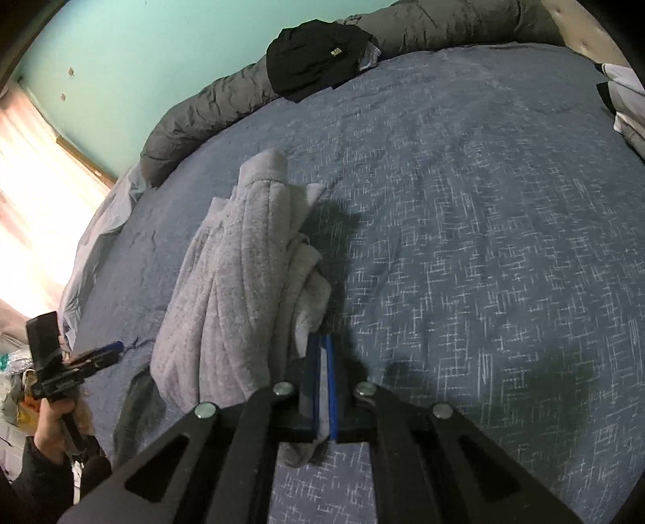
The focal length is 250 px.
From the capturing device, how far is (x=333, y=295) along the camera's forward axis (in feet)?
0.741

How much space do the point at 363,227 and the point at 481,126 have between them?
0.740ft

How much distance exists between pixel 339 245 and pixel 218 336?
154mm

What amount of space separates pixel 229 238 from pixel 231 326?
2.52 inches

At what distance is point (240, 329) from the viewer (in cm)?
13.7

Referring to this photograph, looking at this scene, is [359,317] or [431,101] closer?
[359,317]

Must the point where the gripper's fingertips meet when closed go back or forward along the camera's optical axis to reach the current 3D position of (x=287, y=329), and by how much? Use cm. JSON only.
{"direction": "forward", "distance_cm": 4.0}

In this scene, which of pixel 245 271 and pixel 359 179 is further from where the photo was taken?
pixel 359 179

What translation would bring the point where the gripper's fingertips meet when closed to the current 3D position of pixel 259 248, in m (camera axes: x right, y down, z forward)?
(-0.044, -0.053, 0.031)

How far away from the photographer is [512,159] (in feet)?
0.631

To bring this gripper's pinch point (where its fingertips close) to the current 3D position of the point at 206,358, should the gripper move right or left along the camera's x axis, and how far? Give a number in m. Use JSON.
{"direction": "left", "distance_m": 0.074}

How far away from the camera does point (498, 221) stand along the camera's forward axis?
17.5 centimetres

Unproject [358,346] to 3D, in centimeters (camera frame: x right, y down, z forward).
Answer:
(2.8, 5.7, 19.1)

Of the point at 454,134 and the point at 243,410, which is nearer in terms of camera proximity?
the point at 243,410

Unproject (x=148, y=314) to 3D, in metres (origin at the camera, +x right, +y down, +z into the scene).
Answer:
(-0.339, 0.078, 0.389)

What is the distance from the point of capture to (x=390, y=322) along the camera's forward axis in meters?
0.187

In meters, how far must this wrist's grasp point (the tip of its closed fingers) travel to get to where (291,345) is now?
0.050

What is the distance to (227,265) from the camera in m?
0.152

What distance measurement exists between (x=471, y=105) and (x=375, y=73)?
34.6 cm

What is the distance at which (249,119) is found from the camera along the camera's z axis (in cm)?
69.9

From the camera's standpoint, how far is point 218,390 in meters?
0.130

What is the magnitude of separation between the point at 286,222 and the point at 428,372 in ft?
0.490

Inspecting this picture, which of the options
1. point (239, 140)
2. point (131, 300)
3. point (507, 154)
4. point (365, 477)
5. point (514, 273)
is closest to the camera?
point (365, 477)

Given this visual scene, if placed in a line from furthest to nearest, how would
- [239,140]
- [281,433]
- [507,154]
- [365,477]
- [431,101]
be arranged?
[239,140]
[431,101]
[507,154]
[365,477]
[281,433]

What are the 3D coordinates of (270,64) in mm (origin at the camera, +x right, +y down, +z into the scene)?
(-183, -717, 608)

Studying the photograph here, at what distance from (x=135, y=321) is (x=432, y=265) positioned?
1.776ft

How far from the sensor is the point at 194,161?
2.502 ft
